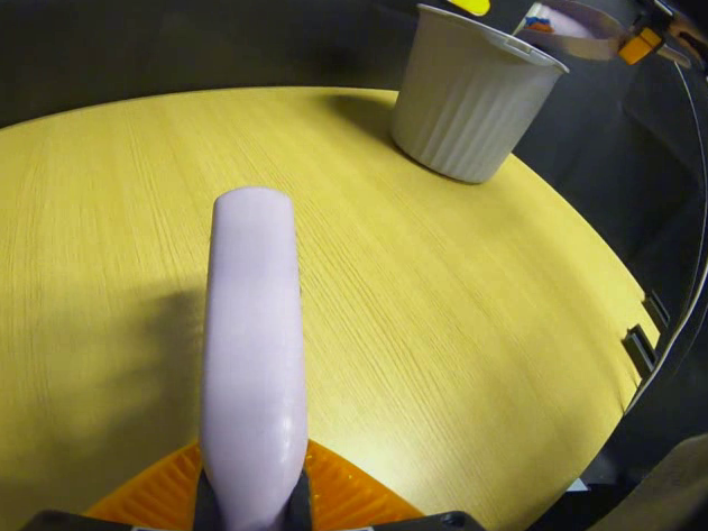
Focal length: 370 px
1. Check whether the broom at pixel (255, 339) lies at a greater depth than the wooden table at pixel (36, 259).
No.
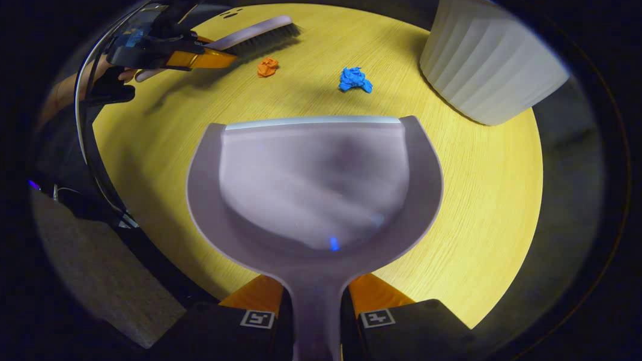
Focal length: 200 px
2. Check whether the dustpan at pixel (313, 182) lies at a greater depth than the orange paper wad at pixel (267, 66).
No.
